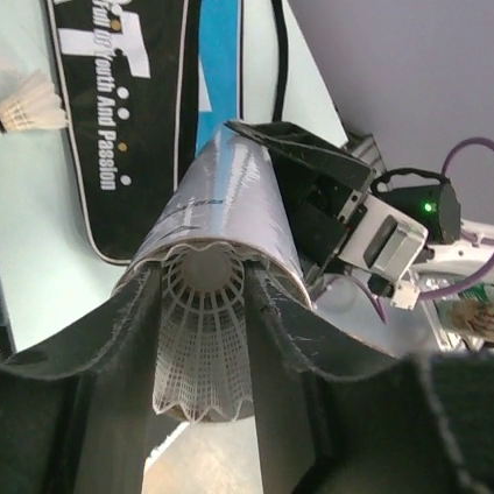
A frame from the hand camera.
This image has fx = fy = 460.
Input: Figure out whether the white shuttlecock @ (34,106) lies left or right of the hand. Tell me briefly.
Output: Relative to the end effector, the white shuttlecock @ (34,106) falls on the left.
